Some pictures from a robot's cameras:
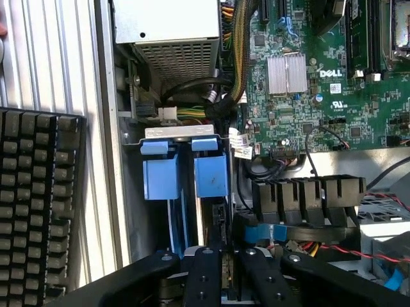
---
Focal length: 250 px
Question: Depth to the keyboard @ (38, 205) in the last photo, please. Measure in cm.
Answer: 29.1

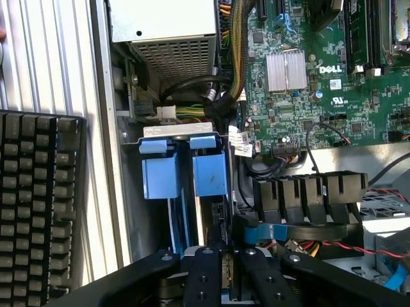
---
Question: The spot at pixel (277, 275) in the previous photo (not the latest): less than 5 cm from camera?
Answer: nope

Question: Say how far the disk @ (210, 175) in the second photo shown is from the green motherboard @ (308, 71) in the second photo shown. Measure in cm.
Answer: 21.1

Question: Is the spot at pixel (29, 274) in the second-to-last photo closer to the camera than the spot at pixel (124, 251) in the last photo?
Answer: nope

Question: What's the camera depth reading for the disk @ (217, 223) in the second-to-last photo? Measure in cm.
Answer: 17.3

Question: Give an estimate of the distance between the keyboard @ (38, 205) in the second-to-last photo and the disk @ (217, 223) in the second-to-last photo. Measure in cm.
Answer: 23.4

